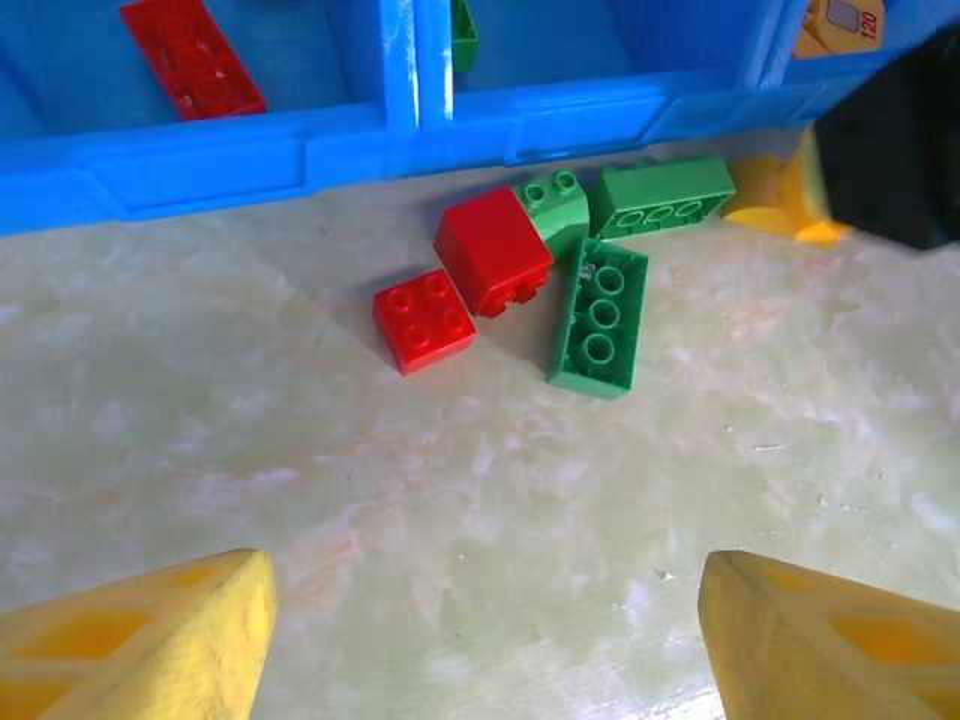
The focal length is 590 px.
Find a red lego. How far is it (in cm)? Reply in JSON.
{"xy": [498, 261], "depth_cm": 23.5}
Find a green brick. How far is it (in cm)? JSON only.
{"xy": [551, 198], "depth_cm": 25.2}
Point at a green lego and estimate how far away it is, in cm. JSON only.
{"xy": [597, 336], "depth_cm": 24.5}
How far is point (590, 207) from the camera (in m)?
0.27
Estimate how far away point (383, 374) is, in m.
0.24
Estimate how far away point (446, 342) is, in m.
0.23
